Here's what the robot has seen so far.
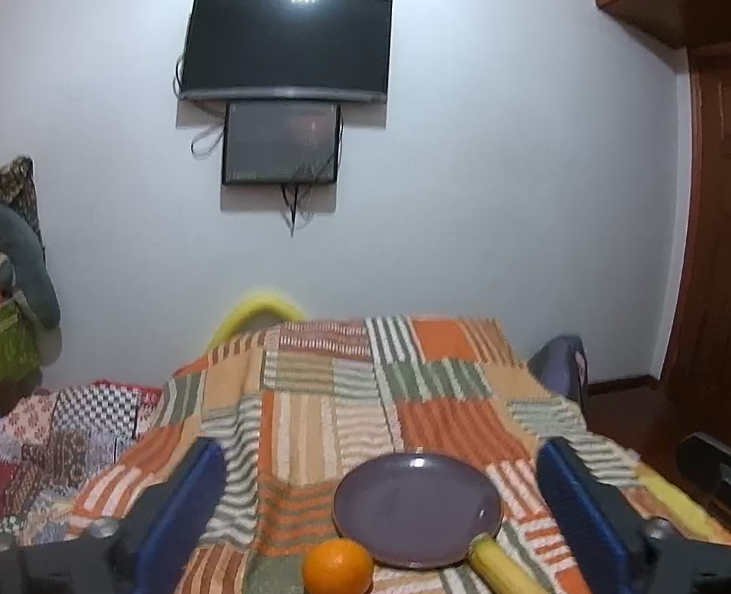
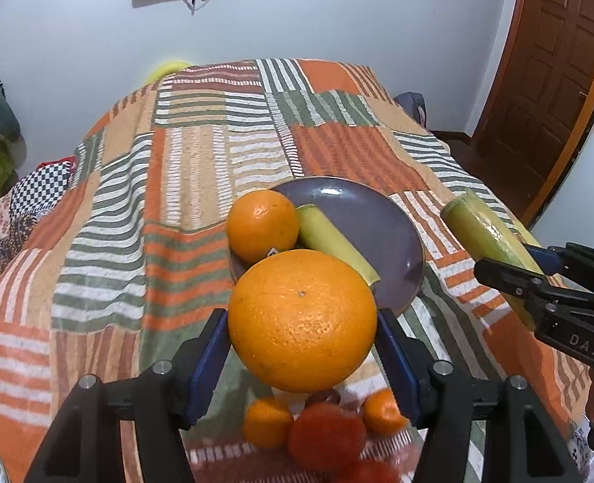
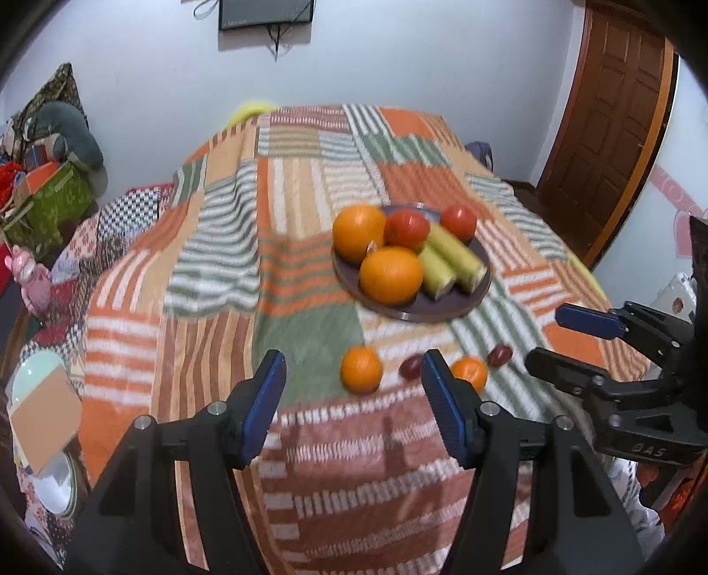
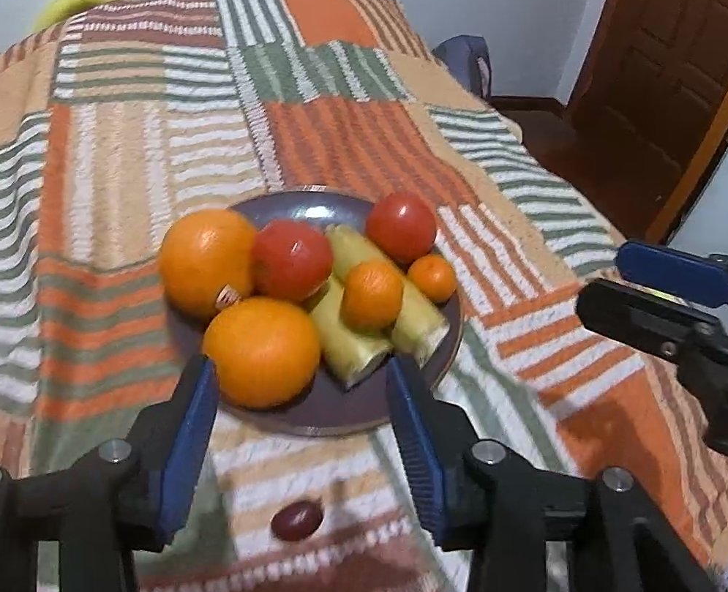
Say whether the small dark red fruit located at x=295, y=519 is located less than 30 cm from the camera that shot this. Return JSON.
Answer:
{"result": true}
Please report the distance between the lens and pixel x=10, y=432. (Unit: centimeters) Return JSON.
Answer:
{"result_cm": 18.9}
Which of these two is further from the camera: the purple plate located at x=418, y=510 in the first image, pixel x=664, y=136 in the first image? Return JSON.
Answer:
{"result": "pixel x=664, y=136 in the first image"}
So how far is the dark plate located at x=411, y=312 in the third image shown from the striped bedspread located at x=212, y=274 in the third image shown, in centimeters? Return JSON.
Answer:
{"result_cm": 22.5}
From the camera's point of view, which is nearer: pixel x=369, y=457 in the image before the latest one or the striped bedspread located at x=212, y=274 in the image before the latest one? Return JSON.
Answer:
{"result": "pixel x=369, y=457 in the image before the latest one"}
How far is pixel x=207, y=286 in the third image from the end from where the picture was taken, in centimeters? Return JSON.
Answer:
{"result_cm": 24.4}
